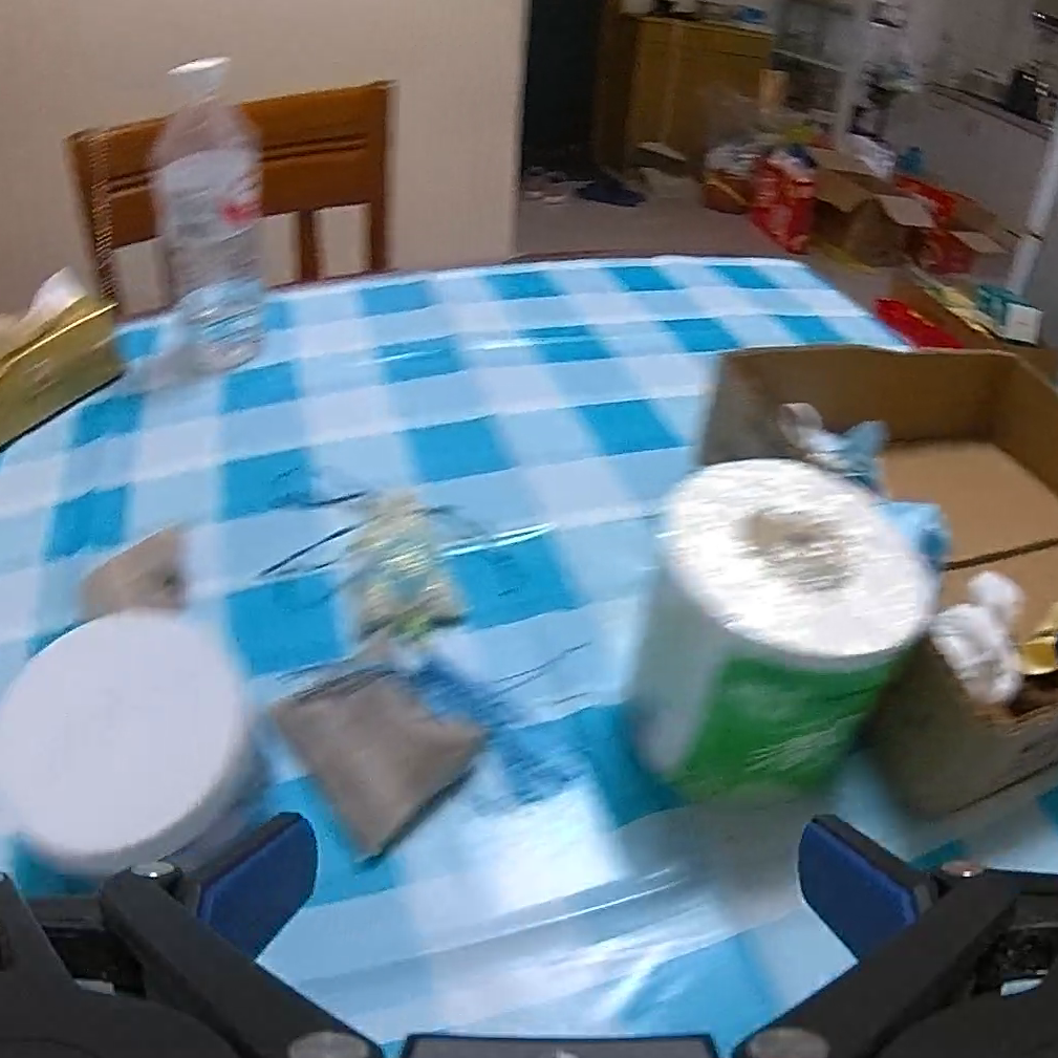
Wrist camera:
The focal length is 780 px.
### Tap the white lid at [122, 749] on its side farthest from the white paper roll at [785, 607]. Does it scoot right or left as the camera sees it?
right

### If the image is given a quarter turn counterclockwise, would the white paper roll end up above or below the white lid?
above

